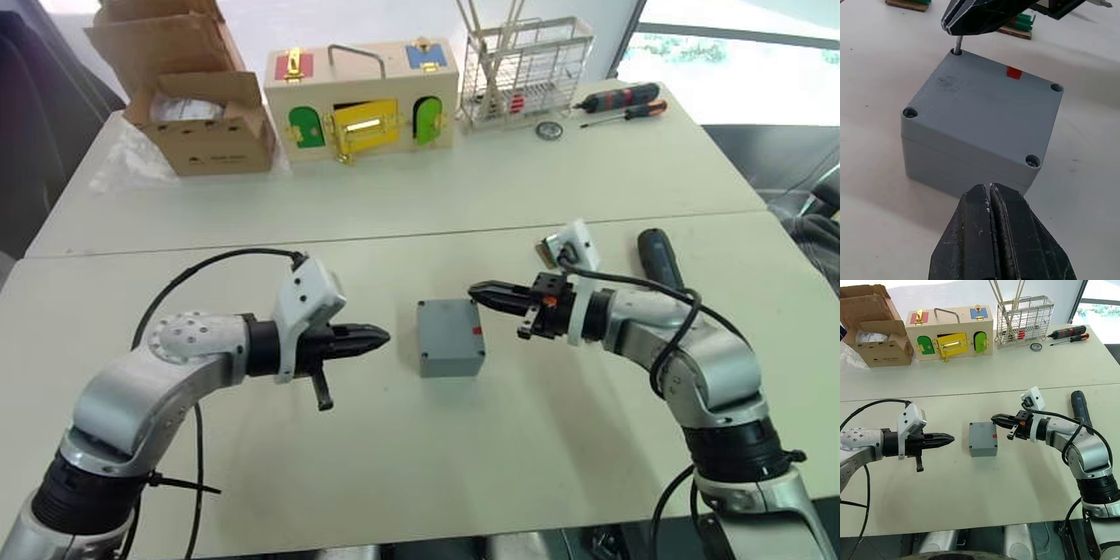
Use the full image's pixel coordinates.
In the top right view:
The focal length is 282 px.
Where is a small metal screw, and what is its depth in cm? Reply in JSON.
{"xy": [958, 49], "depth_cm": 17.4}
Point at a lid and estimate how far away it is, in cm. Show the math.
Location: (982, 106)
Opposite edges: (921, 88), (1049, 137)
Apparent span = √((1049 - 921)² + (137 - 88)²) = 137 px
Physical span ≈ 7.4 cm
Distance from the camera = focal length · physical span / apparent span = 282 · 7.4 / 137 = 15.2 cm
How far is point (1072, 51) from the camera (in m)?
0.300
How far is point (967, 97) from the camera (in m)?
0.153
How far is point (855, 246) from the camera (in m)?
0.156
